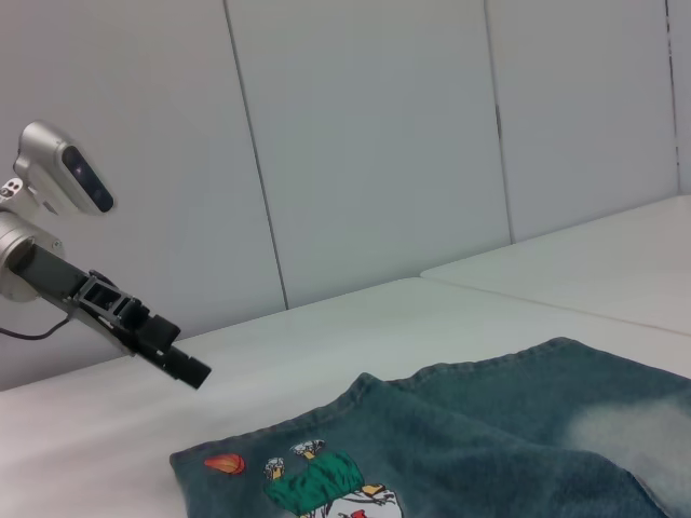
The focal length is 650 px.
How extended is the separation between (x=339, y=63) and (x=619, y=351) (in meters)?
0.55

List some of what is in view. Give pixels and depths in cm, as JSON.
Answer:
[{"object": "shorts", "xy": [486, 454], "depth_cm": 36.2}, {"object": "grey panelled wall", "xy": [378, 141], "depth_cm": 95.1}]

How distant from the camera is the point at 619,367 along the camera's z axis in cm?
52.3

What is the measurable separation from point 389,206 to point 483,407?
51.3 cm

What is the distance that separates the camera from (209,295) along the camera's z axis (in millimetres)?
887

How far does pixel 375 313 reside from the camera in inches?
32.08

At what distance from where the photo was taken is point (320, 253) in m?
0.94

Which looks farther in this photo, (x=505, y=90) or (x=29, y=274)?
(x=505, y=90)

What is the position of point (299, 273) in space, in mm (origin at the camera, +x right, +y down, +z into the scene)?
(-75, 19, 932)

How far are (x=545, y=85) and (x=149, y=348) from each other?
0.81m

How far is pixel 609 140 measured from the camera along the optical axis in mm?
1122

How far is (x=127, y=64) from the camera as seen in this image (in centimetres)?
80.5

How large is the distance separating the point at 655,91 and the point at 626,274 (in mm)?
511

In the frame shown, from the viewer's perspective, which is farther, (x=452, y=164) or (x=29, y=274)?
(x=452, y=164)

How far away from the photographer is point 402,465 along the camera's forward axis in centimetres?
42.4

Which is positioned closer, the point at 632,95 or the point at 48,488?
the point at 48,488

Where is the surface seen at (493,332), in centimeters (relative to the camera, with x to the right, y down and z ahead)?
(14.6, 7.5, 67.2)

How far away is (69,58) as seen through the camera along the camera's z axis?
0.78 meters
